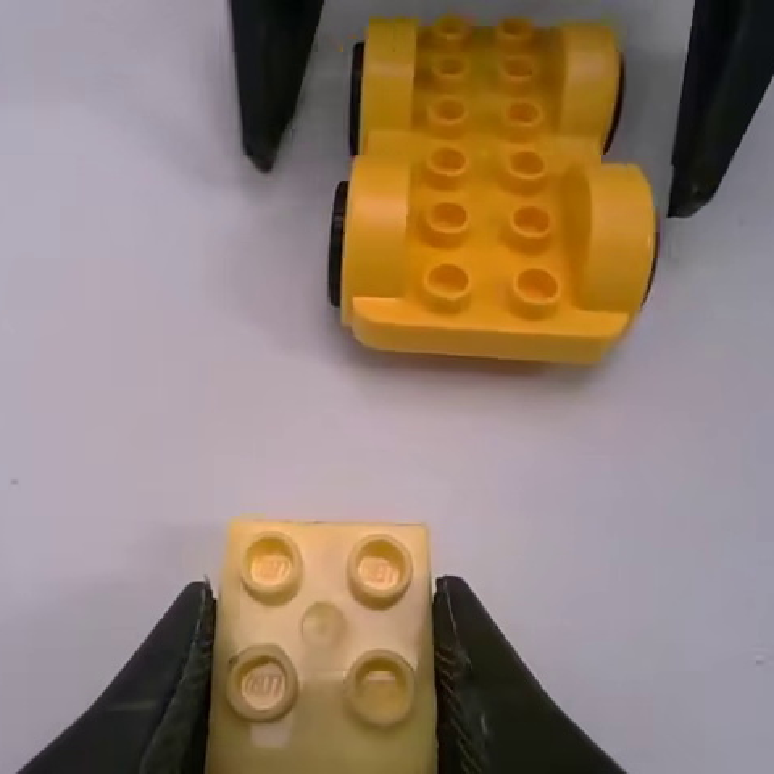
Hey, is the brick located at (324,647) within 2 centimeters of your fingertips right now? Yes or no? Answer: Yes
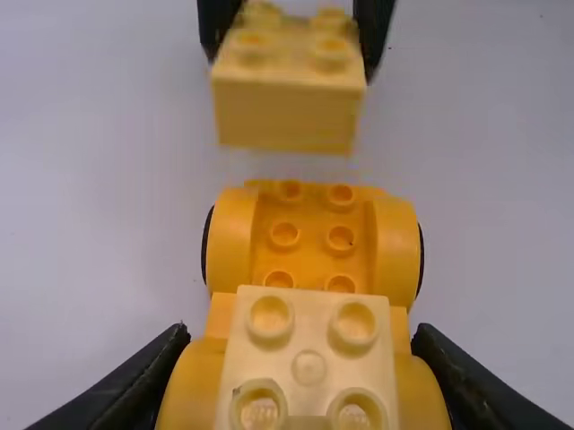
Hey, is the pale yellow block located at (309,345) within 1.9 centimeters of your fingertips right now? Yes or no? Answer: No
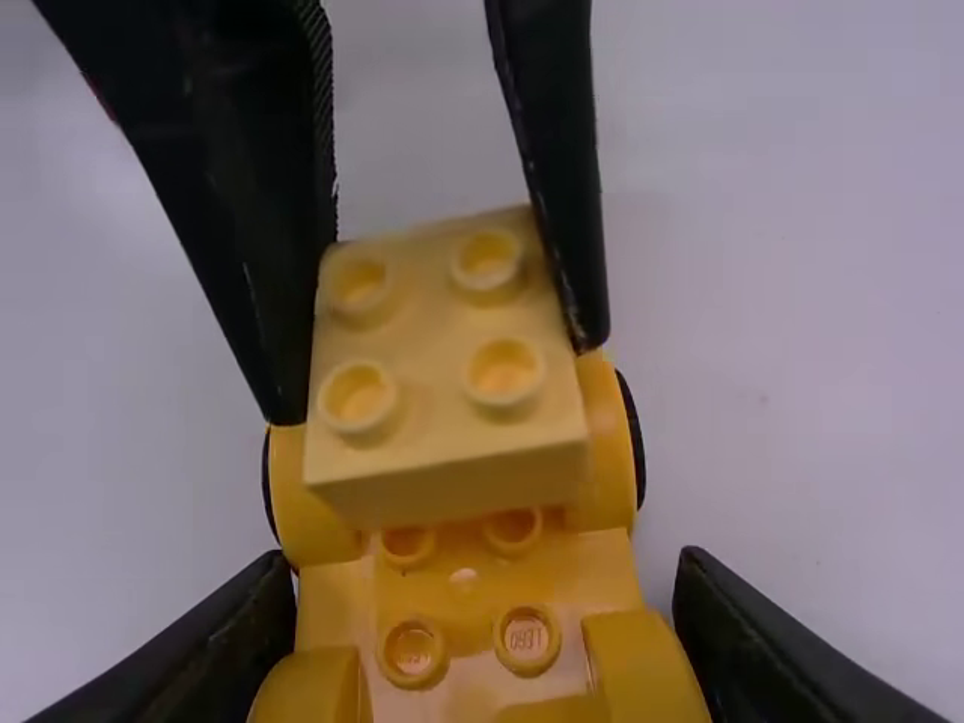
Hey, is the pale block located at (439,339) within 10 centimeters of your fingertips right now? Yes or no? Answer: Yes
